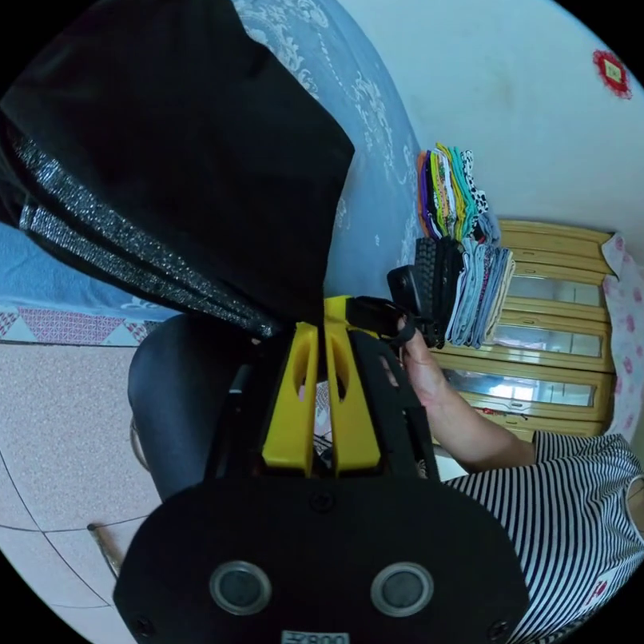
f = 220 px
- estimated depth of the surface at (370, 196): 573mm
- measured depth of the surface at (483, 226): 1522mm
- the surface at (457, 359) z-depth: 2154mm
